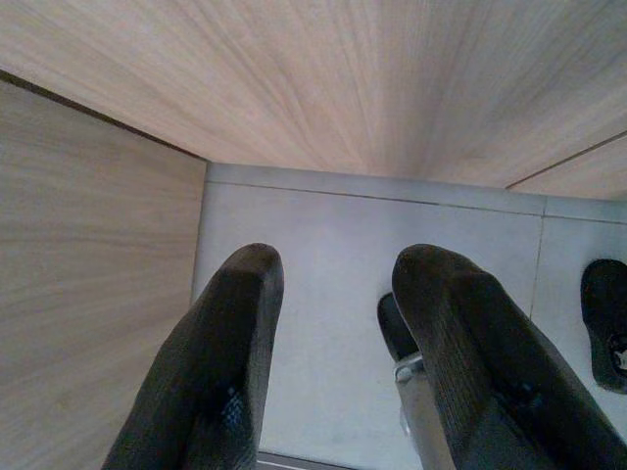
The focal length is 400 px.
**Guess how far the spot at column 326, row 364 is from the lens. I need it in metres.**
around 0.695 m

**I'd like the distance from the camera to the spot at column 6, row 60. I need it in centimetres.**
around 28.9 cm

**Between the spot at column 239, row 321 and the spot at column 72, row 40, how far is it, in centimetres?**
around 25.1 cm

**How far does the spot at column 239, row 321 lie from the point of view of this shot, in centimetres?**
around 6.6 cm

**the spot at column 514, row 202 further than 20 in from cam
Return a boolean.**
true

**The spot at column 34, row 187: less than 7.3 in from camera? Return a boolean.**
false

